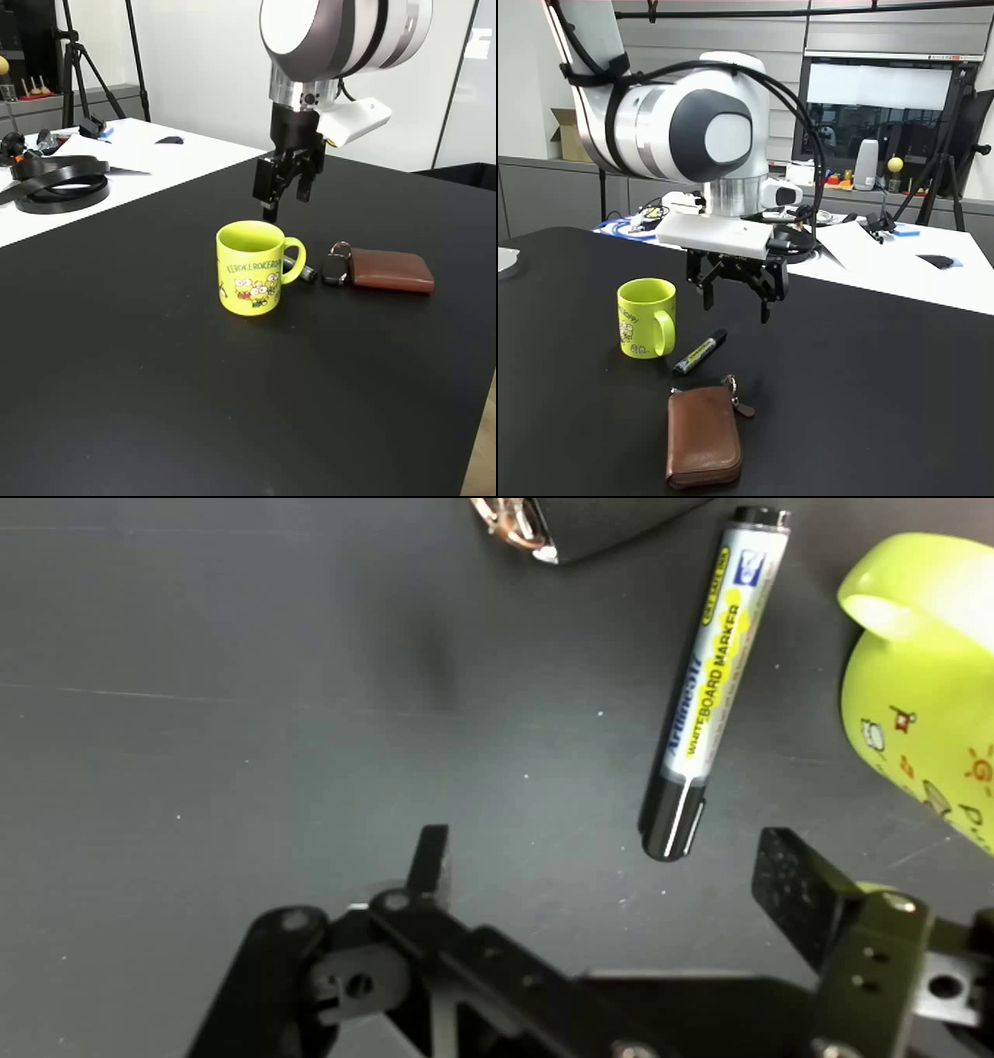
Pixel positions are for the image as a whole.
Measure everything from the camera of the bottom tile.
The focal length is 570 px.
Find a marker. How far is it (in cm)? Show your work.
Location: (719, 668)
Edge pixels: (683, 674), (736, 691)
Size in the image = sqrt((736 - 683)^2 + (691 - 674)^2) = 56 px
Real size ≈ 1.9 cm
Depth = focal length * real size / size in the image = 570 * 1.9 / 56 = 19.3 cm
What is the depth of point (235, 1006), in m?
0.086
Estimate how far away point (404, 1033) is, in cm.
11.0
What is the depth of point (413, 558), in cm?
19.9
